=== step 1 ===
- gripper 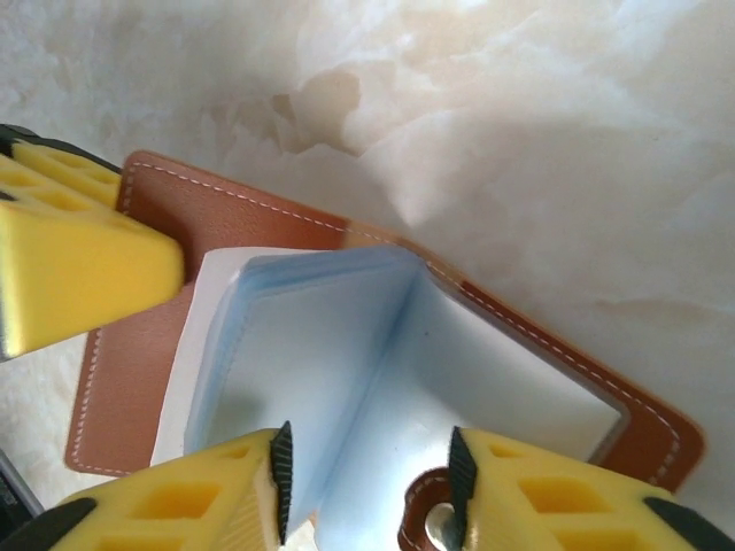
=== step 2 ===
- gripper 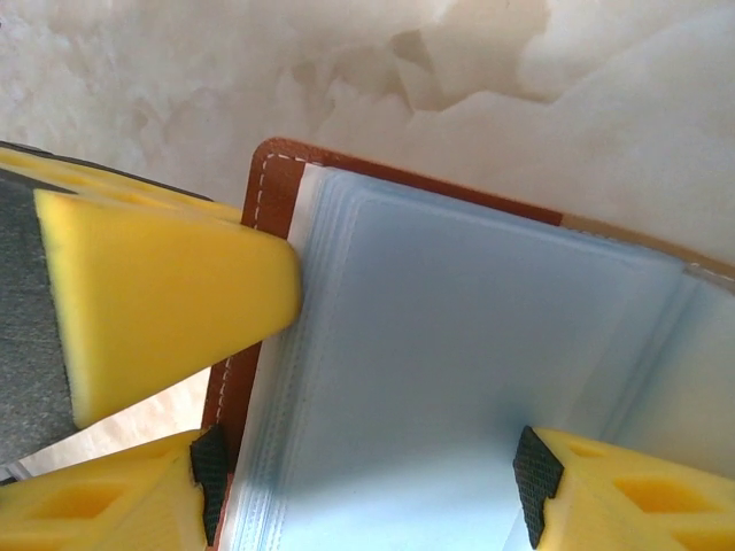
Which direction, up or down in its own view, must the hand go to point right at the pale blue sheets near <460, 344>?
up

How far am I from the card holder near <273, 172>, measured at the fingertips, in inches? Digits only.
2.3

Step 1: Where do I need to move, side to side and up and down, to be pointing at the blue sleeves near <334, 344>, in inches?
left: 0.3 and up: 0.6

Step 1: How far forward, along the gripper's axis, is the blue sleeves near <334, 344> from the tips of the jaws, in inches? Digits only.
0.7

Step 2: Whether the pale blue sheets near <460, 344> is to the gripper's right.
yes

